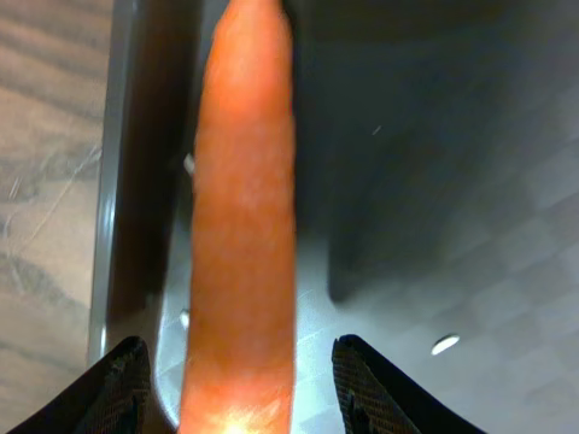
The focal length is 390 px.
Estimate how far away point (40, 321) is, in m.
0.120
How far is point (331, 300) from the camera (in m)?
0.108
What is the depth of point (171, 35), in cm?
8.9
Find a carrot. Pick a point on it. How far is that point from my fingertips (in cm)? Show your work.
Where the fingertips would meet: pixel (238, 356), depth ~ 9.5 cm
Carrot: pixel (241, 205), depth ~ 7.8 cm
Ahead = object depth - fingertip depth = 7.8 - 9.5 = -1.7 cm
Right of the fingertips ~ 0.1 cm
Down from the fingertips ~ -3.6 cm
Straight-line distance = sqrt(ahead**2 + right**2 + down**2) = sqrt((-1.7)**2 + 0.1**2 + (-3.6)**2) = 4.0 cm
